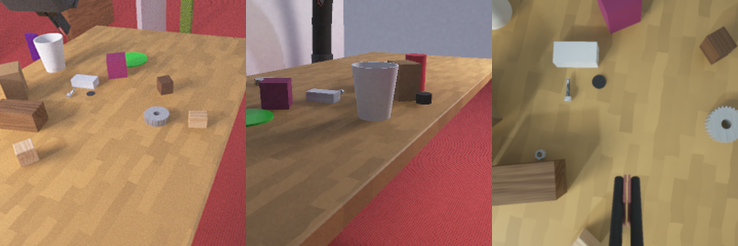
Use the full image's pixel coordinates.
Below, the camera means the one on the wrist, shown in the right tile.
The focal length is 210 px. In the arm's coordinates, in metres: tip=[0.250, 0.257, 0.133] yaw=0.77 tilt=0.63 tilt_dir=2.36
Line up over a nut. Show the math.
Nut: at (537, 155)
Going straight down, the gripper lands at: (629, 160)
Offset right in the image ≈ -0.135 m
Offset up in the image ≈ 0.004 m
Image right, in the arm's axes = (cos(yaw), sin(yaw)) = (cos(0.77), sin(0.77)) = (0.718, 0.696)
Image up, in the arm's axes = (-sin(yaw), cos(yaw)) = (-0.696, 0.718)
Move = offset right * image right + offset up * image up = -0.135 * (0.718, 0.696) + 0.004 * (-0.696, 0.718) = (-0.100, -0.091) m
Target = tip + move = (0.250, 0.257) + (-0.100, -0.091) = (0.150, 0.166) m
Length of the move = sqrt((-0.100)^2 + (-0.091)^2) = 0.135 m
Lined up before moving (within 0.02 m)? 0.135 >= 0.02, so no
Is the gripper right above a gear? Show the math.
Gear: at (730, 121)
Going straight down, the gripper lands at: (629, 160)
Offset right in the image ≈ 0.143 m
Offset up in the image ≈ 0.055 m
Image right, in the arm's axes = (cos(yaw), sin(yaw)) = (cos(0.77), sin(0.77)) = (0.718, 0.696)
Image up, in the arm's axes = (-sin(yaw), cos(yaw)) = (-0.696, 0.718)
Move = offset right * image right + offset up * image up = 0.143 * (0.718, 0.696) + 0.055 * (-0.696, 0.718) = (0.064, 0.139) m
Target = tip + move = (0.250, 0.257) + (0.064, 0.139) = (0.314, 0.396) m
Length of the move = sqrt(0.064^2 + 0.139^2) = 0.153 m
Lined up (within 0.02 m)? 0.153 >= 0.02, so no
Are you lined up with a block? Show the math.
Block: at (519, 183)
Going straight down, the gripper lands at: (629, 160)
Offset right in the image ≈ -0.137 m
Offset up in the image ≈ -0.028 m
Image right, in the arm's axes = (cos(yaw), sin(yaw)) = (cos(0.77), sin(0.77)) = (0.718, 0.696)
Image up, in the arm's axes = (-sin(yaw), cos(yaw)) = (-0.696, 0.718)
Move = offset right * image right + offset up * image up = -0.137 * (0.718, 0.696) + (-0.028) * (-0.696, 0.718) = (-0.079, -0.115) m
Target = tip + move = (0.250, 0.257) + (-0.079, -0.115) = (0.171, 0.142) m
Length of the move = sqrt((-0.079)^2 + (-0.115)^2) = 0.140 m
Lined up (within 0.02 m)? 0.140 >= 0.02, so no
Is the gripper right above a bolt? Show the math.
Bolt: at (567, 96)
Going straight down, the gripper lands at: (629, 160)
Offset right in the image ≈ -0.092 m
Offset up in the image ≈ 0.092 m
Image right, in the arm's axes = (cos(yaw), sin(yaw)) = (cos(0.77), sin(0.77)) = (0.718, 0.696)
Image up, in the arm's axes = (-sin(yaw), cos(yaw)) = (-0.696, 0.718)
Move = offset right * image right + offset up * image up = -0.092 * (0.718, 0.696) + 0.092 * (-0.696, 0.718) = (-0.130, 0.002) m
Target = tip + move = (0.250, 0.257) + (-0.130, 0.002) = (0.120, 0.259) m
Length of the move = sqrt((-0.130)^2 + 0.002^2) = 0.130 m
Lined up (within 0.02 m)? 0.130 >= 0.02, so no
